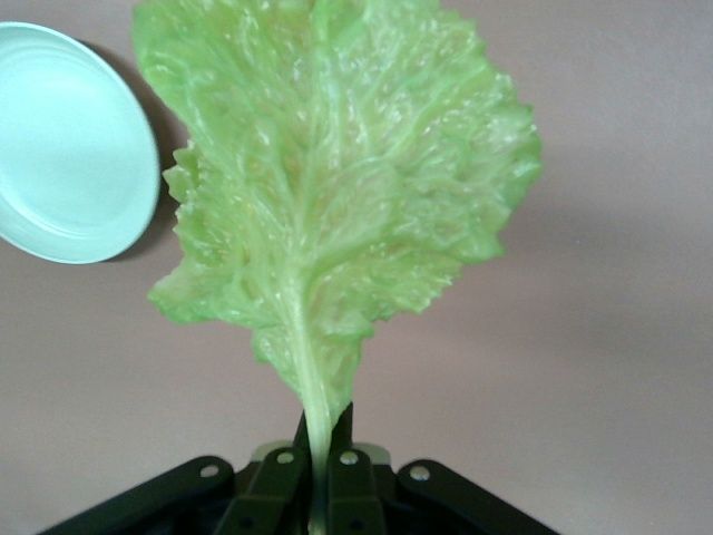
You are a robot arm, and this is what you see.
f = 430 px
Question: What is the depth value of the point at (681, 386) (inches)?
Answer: about 16.3 in

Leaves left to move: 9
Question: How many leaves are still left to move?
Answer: There are 9 leaves left to move.

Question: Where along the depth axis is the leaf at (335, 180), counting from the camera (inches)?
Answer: about 4.6 in

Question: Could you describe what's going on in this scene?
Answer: A black gripper is holding a green lettuce leaf by its stem above a plain greyish surface. A pale turquoise round dish sits off to the left, partly cut off by the edge of the view.

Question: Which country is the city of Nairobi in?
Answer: Kenya

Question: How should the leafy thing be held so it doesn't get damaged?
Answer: Grip it gently by the thick stem and avoid squeezing or tugging the frilly edges.

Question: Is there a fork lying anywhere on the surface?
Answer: No, there is no fork in view.

